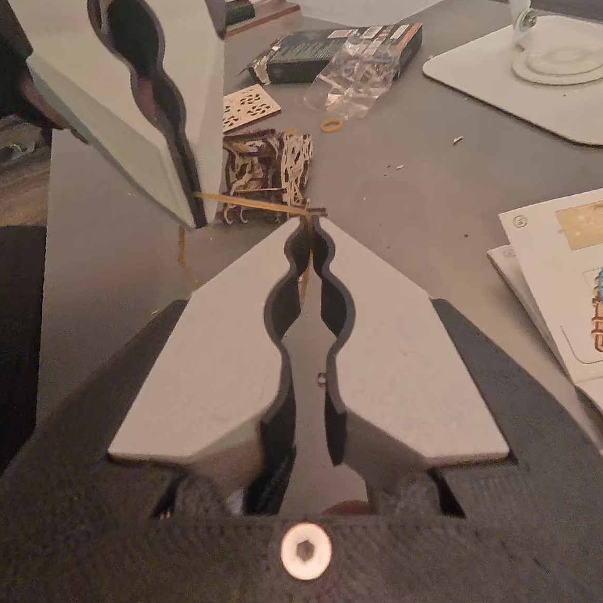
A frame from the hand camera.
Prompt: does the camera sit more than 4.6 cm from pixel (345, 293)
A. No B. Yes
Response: B

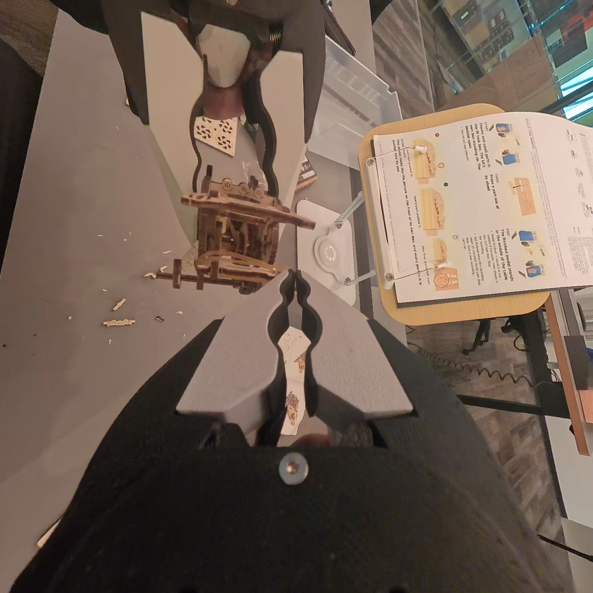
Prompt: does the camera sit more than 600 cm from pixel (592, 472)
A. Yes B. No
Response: B

